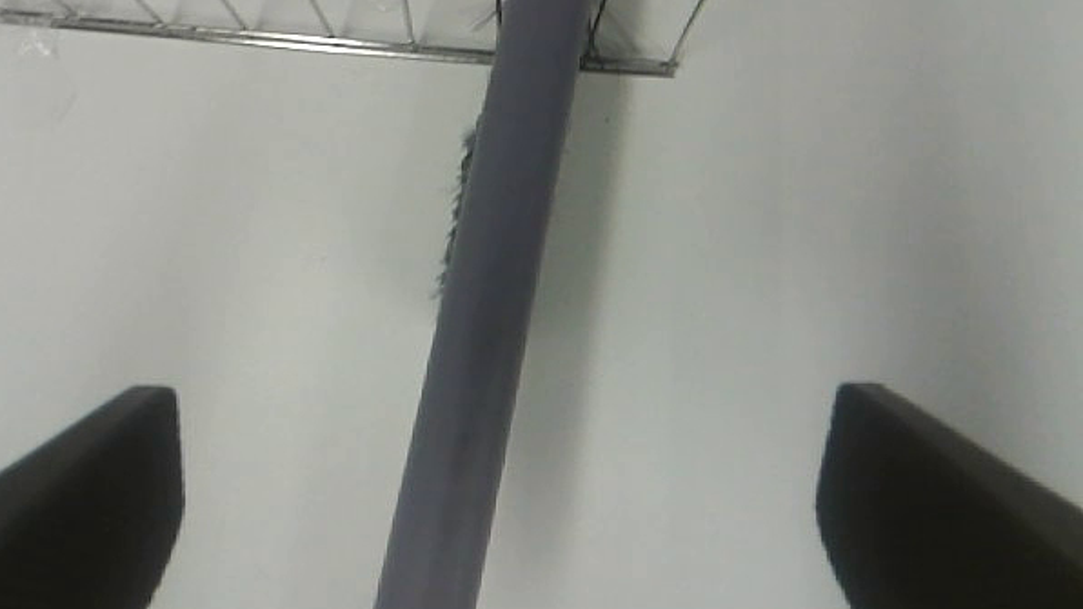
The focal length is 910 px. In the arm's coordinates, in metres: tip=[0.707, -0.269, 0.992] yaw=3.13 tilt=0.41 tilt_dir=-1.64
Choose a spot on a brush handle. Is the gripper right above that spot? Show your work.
Brush handle: pixel (502, 206)
Spot straight below the gripper: (475, 339)
Error right in the picture: about 0.008 m
Error up in the picture: about 0.039 m
Picture right, in the arm's axes = (cos(yaw), sin(yaw)) = (cos(3.13), sin(3.13)) = (-1.000, 0.012)
Picture up, in the arm's axes = (-sin(yaw), cos(yaw)) = (-0.012, -1.000)
Move = error right * picture right + error up * picture up = 0.008 * (-1.000, 0.012) + 0.039 * (-0.012, -1.000) = (-0.008, -0.039) m
Target = tip + move = (0.707, -0.269) + (-0.008, -0.039) = (0.699, -0.308) m
Distance to move = sqrt((-0.008)^2 + (-0.039)^2) = 0.040 m
Lined up (within 0.02 m)? 0.040 >= 0.02, so no
